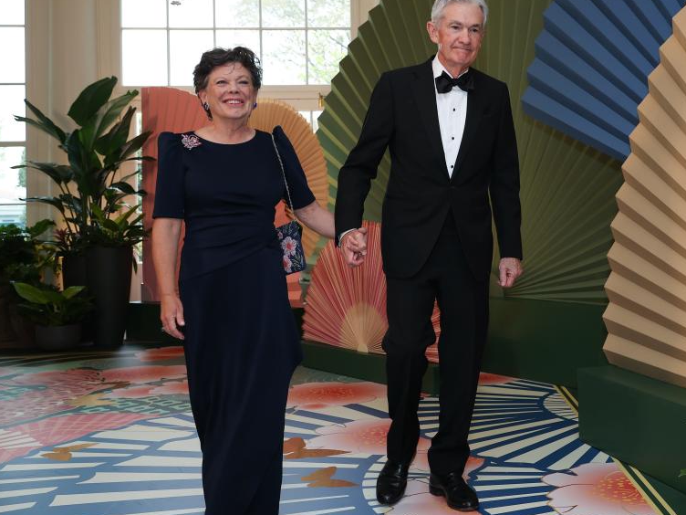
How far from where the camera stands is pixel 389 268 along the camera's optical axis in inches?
90.6

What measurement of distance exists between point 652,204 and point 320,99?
458cm

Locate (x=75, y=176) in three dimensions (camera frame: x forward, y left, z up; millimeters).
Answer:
(6092, 2002, 603)

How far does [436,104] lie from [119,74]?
568 cm

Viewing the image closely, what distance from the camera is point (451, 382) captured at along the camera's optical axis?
230 centimetres

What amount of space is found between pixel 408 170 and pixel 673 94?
33.9 inches

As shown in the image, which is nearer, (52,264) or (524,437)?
(524,437)

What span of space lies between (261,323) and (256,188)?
34 cm

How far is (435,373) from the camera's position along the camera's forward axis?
3.89 m

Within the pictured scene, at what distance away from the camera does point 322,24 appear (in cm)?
763

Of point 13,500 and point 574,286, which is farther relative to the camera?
point 574,286

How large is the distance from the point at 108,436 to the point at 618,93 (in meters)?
2.47

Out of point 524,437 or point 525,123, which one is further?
point 525,123

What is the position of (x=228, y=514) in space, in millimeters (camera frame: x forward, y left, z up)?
(2062, 293, -657)

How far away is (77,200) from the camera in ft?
20.1

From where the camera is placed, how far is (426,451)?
2932 millimetres

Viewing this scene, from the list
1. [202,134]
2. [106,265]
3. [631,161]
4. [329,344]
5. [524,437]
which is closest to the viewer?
[202,134]

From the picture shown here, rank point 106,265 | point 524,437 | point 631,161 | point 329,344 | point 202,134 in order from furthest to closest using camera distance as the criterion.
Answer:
point 106,265 > point 329,344 > point 524,437 > point 631,161 > point 202,134

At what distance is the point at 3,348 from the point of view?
592cm

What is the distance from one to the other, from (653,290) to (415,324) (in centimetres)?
82

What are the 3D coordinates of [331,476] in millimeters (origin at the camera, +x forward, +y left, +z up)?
(2603, 37, -707)

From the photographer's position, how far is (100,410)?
374 centimetres

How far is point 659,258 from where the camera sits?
249cm
